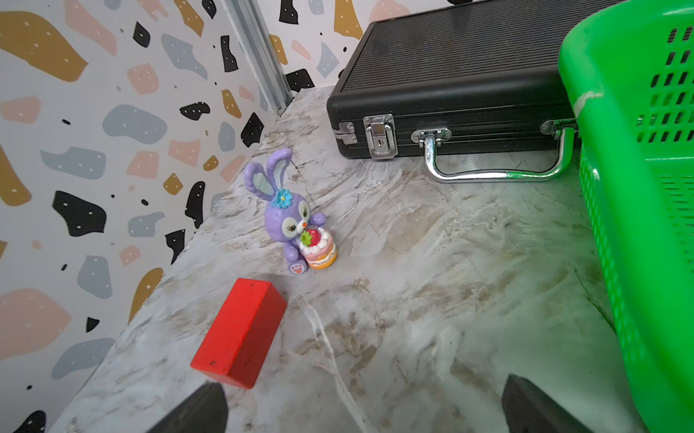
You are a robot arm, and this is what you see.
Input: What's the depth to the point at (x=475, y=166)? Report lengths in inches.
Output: Approx. 9.9 inches
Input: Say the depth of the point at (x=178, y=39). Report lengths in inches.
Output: Approx. 14.1 inches
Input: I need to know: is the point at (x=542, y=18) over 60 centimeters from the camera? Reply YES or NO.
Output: NO
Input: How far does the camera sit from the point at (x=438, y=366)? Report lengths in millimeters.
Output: Approx. 160 millimeters
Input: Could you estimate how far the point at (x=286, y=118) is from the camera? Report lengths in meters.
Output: Approx. 0.432 meters
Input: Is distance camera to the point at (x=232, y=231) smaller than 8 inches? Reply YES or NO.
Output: NO
